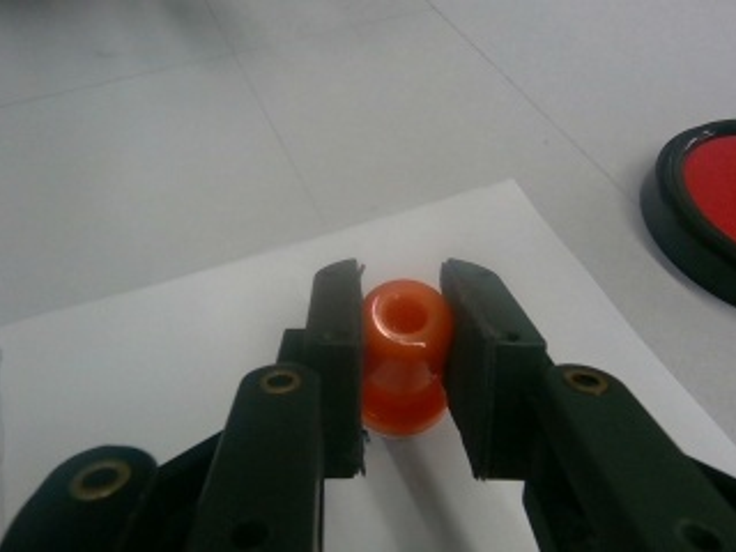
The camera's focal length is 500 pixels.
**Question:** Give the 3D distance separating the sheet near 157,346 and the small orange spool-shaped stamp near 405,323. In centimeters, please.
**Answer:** 7.3 cm

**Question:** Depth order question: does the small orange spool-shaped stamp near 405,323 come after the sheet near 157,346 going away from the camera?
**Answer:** no

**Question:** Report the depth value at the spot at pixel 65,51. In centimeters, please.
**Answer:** 19.7 cm

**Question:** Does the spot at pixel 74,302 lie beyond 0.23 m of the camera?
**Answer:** no

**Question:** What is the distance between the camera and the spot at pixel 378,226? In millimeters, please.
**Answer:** 148 mm

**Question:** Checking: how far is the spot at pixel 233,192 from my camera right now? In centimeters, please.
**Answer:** 15.6 cm

